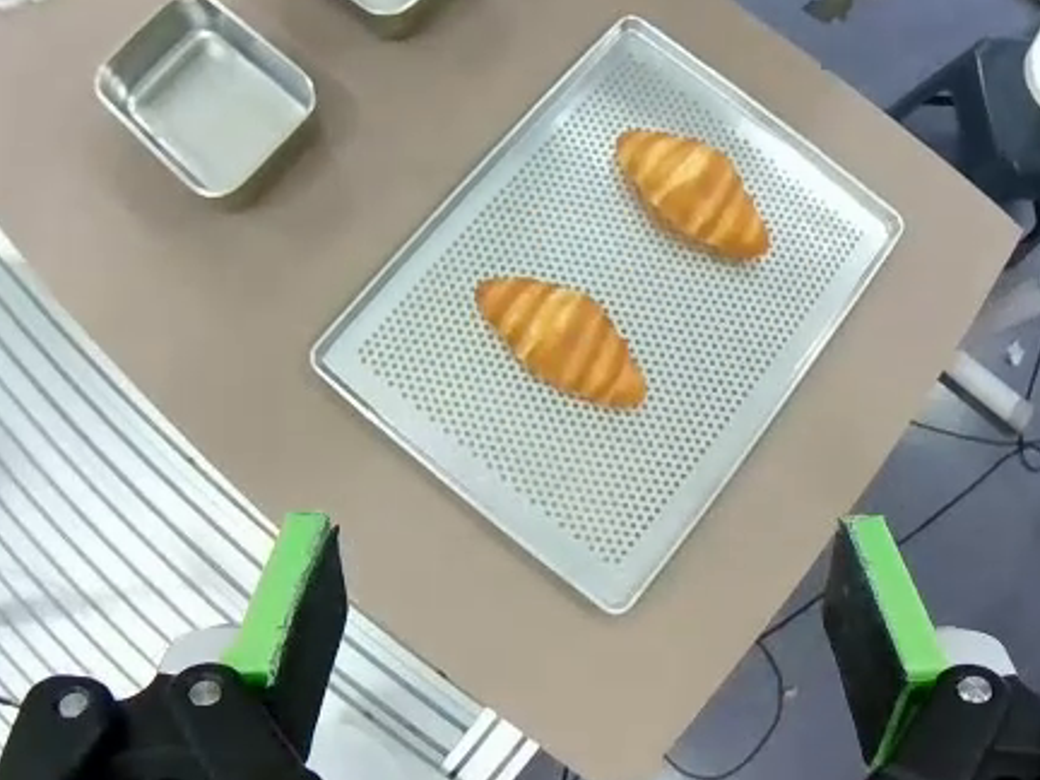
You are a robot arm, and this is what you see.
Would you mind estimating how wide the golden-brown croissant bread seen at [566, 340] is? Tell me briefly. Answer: Something like 7.0cm.
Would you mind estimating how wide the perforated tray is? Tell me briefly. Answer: Something like 40.4cm.
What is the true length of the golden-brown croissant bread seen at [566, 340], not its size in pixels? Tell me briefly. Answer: Approximately 13.6cm.
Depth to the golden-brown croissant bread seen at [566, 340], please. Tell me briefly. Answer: 62.3cm, roughly.
